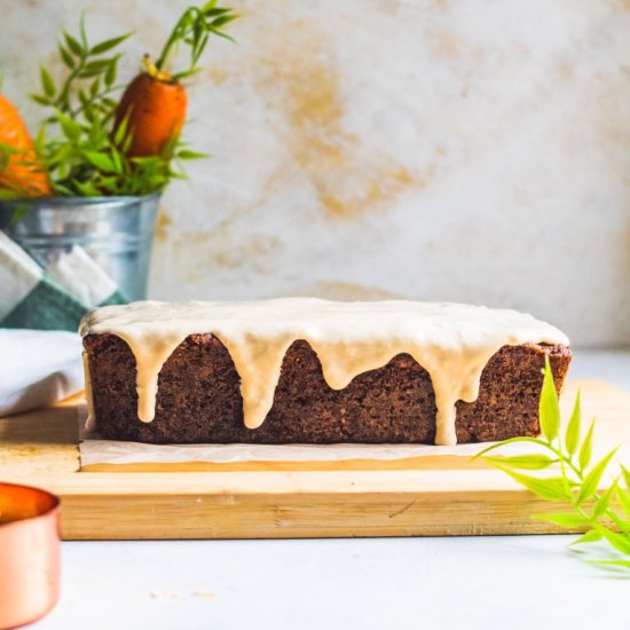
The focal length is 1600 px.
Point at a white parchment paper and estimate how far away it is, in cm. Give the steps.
Position in the image: (251, 453)
Opposite edges: (79, 449), (529, 449)
Size in pixels = 529 − 79 = 450 px
Real size ≈ 20.8 cm
Distance from the camera = focal length × real size ÷ size in pixels = 1600 × 20.8 ÷ 450 = 74.0 cm
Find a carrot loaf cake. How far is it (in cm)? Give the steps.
Position in the image: (317, 370)
Opposite edges: (87, 370), (565, 373)
Size in pixels = √((565 − 87)² + (373 − 370)²) = 478 px
Real size ≈ 22.7 cm
Distance from the camera = focal length × real size ÷ size in pixels = 1600 × 22.7 ÷ 478 = 76.0 cm
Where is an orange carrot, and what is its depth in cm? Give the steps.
Position in the image: (166, 88)
Opposite edges: (127, 155), (213, 0)
Size in pixels = √((213 − 127)² + (155 − 0)²) = 177 px
Real size ≈ 10.1 cm
Distance from the camera = focal length × real size ÷ size in pixels = 1600 × 10.1 ÷ 177 = 91.3 cm
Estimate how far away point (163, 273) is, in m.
1.05
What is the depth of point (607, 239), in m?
1.09
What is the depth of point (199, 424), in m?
0.76
